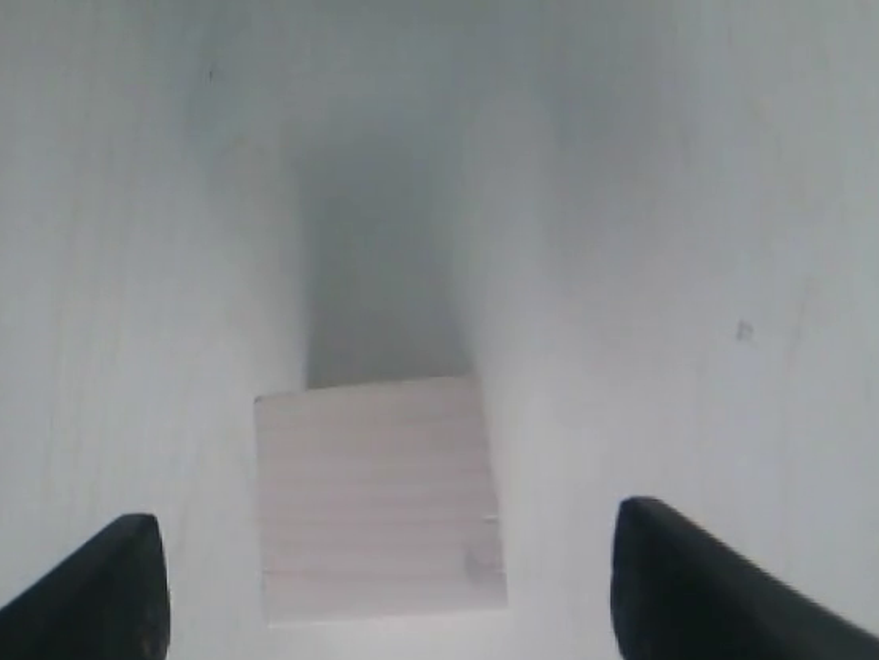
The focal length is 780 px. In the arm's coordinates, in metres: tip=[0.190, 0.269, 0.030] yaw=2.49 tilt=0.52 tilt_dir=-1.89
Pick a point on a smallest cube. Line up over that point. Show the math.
Smallest cube: at (379, 496)
Spot straight below the gripper: (393, 559)
Error right in the image ≈ -0.002 m
Error up in the image ≈ 0.010 m
Image right, in the arm's axes = (cos(yaw), sin(yaw)) = (cos(2.49), sin(2.49)) = (-0.795, 0.606)
Image up, in the arm's axes = (-sin(yaw), cos(yaw)) = (-0.606, -0.795)
Move = error right × image right + error up × image up = -0.002 × (-0.795, 0.606) + 0.010 × (-0.606, -0.795) = (-0.004, -0.009) m
Goal = tip + move = (0.190, 0.269) + (-0.004, -0.009) = (0.186, 0.260) m
Distance to move = √((-0.004)² + (-0.009)²) = 0.010 m
Lined up already (within 0.02 m)? 0.010 < 0.02, so yes
